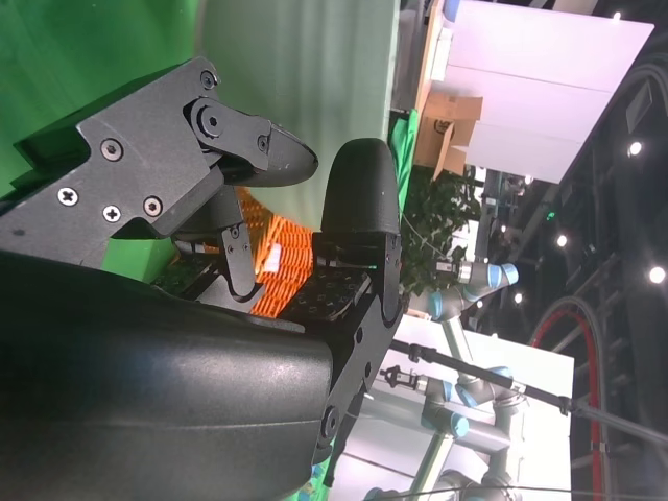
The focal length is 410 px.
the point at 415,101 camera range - 2.27 m
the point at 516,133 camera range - 2.63 m
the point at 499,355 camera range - 2.01 m
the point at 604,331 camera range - 4.01 m
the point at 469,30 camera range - 2.21 m
